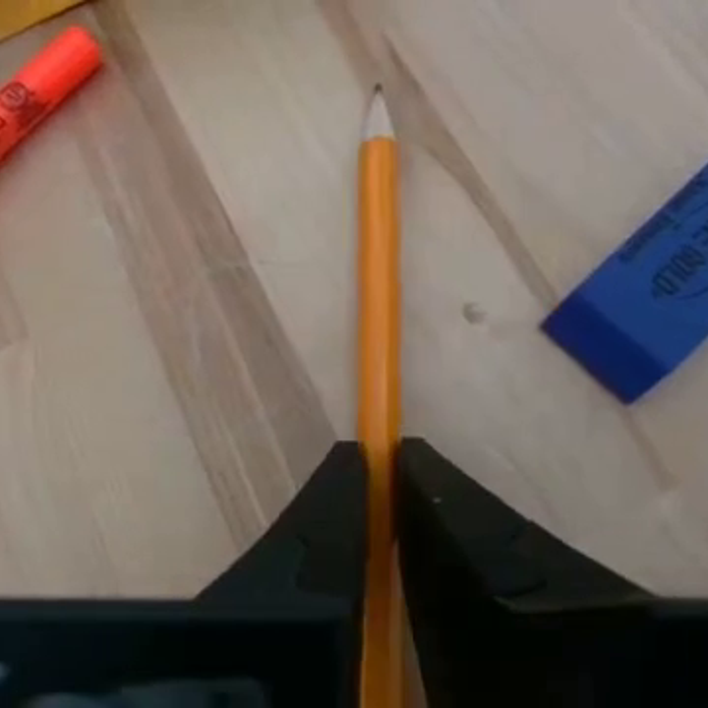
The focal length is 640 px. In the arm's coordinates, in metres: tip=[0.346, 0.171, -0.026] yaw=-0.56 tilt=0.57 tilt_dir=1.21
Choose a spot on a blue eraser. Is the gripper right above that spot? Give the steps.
Blue eraser: at (691, 264)
Going straight down, the gripper lands at: (373, 463)
Gap right in the picture ≈ 0.048 m
Gap up in the picture ≈ 0.029 m
Picture right, in the arm's axes = (cos(yaw), sin(yaw)) = (cos(-0.56), sin(-0.56)) = (0.847, -0.531)
Picture up, in the arm's axes = (-sin(yaw), cos(yaw)) = (0.531, 0.847)
Move = gap right × picture right + gap up × picture up = 0.048 × (0.847, -0.531) + 0.029 × (0.531, 0.847) = (0.056, -0.001) m
Goal = tip + move = (0.346, 0.171) + (0.056, -0.001) = (0.402, 0.170) m
Length of the move = √(0.056² + (-0.001)²) = 0.056 m
Lined up (within 0.02 m)? 0.056 ≥ 0.02, so no
